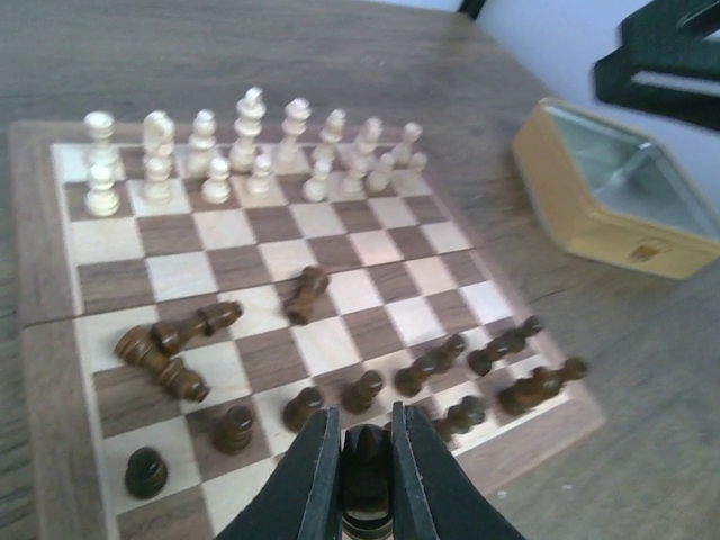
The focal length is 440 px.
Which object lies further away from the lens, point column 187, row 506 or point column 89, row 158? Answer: point column 89, row 158
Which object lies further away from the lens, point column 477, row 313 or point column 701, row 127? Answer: point column 477, row 313
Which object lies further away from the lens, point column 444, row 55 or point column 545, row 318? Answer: point column 444, row 55
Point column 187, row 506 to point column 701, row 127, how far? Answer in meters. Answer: 0.242 metres
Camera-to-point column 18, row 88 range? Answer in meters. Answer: 0.305 metres
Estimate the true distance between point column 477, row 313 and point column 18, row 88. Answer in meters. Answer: 0.353 metres
